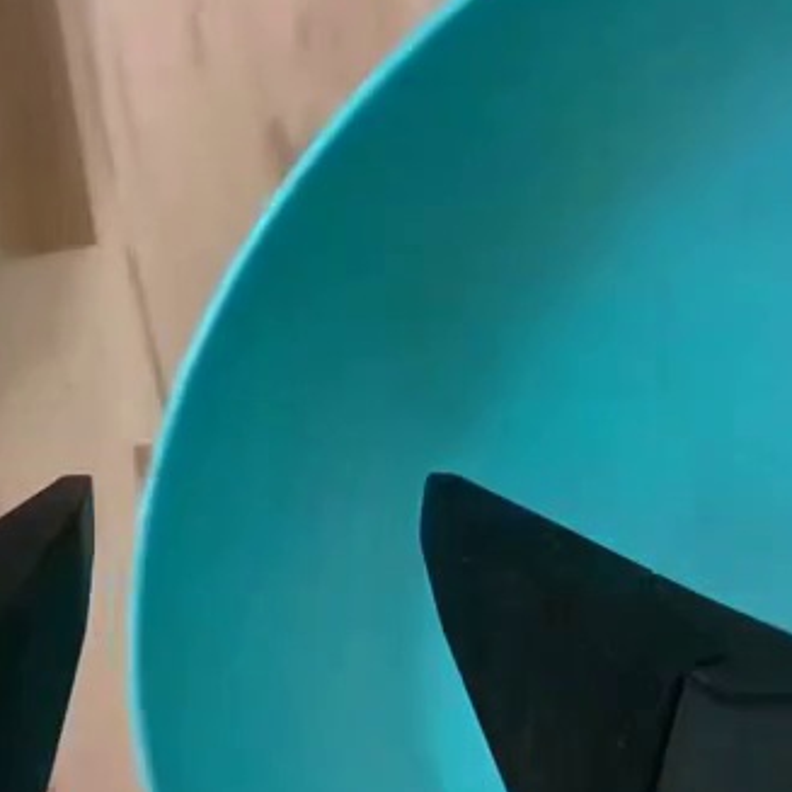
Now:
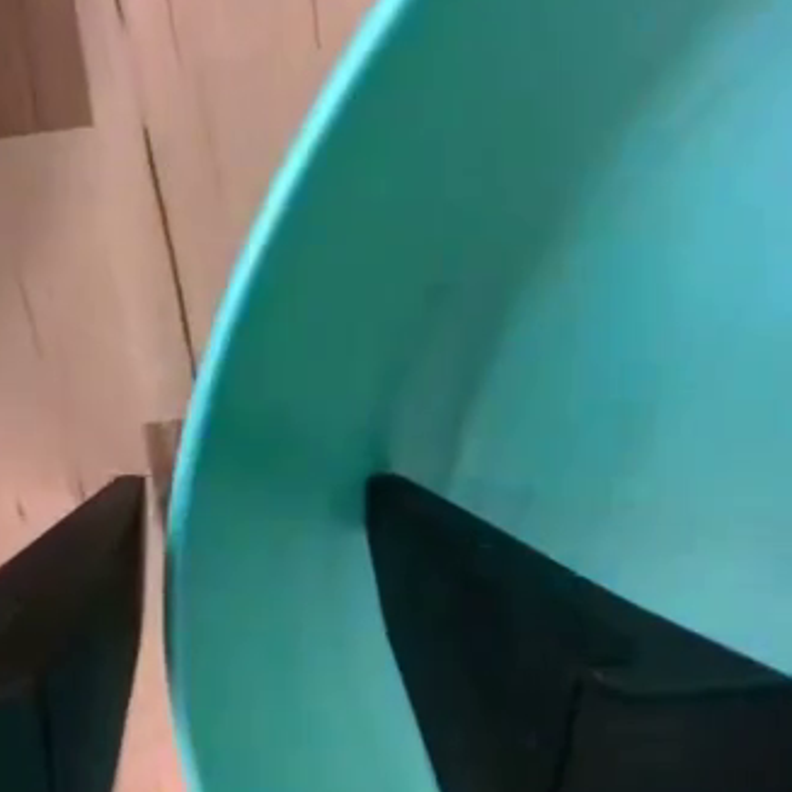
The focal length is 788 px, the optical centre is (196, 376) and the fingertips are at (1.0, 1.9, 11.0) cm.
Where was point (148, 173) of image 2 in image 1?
[130, 277]
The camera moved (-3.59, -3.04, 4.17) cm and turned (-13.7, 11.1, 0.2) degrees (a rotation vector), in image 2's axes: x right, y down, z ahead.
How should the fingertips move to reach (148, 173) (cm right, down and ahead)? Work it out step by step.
In image 1: (130, 277)
Lens distortion: small
Corrected for the turn = (130, 277) rotated by (13.7, -11.1, -0.2) degrees = (-39, 68)
Disparity in x = -39 - 148 = -187 px
Pixels from centre = -39 - 196 = -235 px
Depth = (focal length * move right - pixels from centre * move ahead) / disparity = (788 * (-3.59) - (-235) * 4.17) / (-187) = (-2828.92 - (-979.95)) / (-187) = -1848.97 / (-187) = 9.9 cm
Right of the camera = (x - centre x) * depth / focal length = (148 - 196) * 9.9 / 788 = -0.6 cm
Down from the camera = (y - centre y) * depth / focal length = (173 - 376) * 9.9 / 788 = -2.6 cm
From the fingertips = (right, down, depth) - fingertips = (-0.6, -2.6, 9.9) - (1.0, 1.9, 11.0) = (-1.6, -4.5, -1.1) cm
Between the fingers? no
